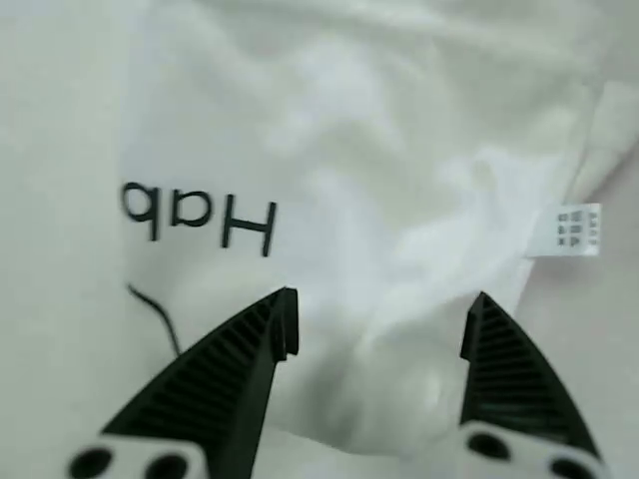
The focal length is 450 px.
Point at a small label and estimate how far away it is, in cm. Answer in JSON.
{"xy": [569, 229], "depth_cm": 15.9}
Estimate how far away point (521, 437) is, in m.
0.075
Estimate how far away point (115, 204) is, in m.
0.193
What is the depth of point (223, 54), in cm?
16.5
